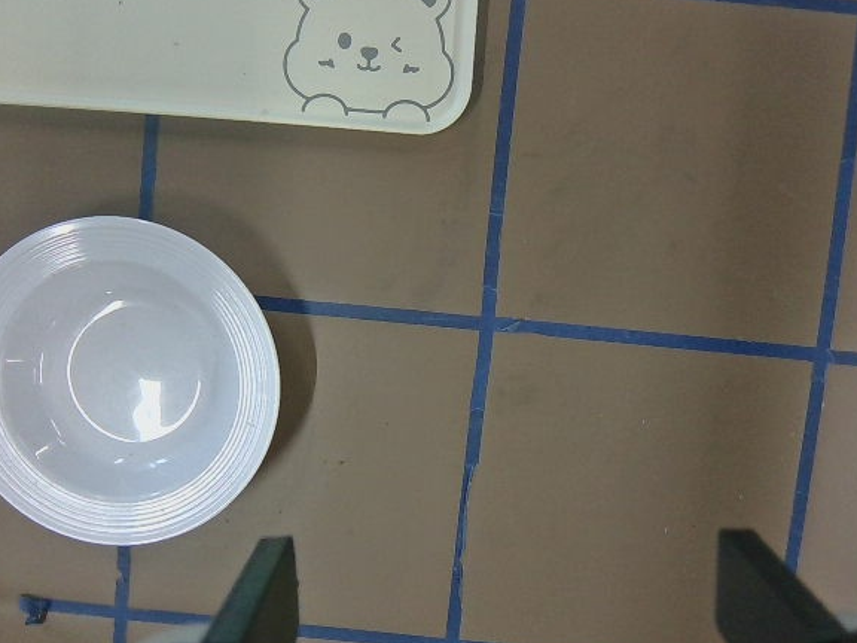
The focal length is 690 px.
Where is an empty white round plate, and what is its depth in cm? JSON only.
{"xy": [118, 378], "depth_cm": 49.0}
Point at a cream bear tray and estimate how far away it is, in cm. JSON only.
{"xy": [149, 15], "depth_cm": 47.2}
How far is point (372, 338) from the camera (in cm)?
49.2
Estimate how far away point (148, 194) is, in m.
0.485
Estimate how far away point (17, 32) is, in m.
0.474
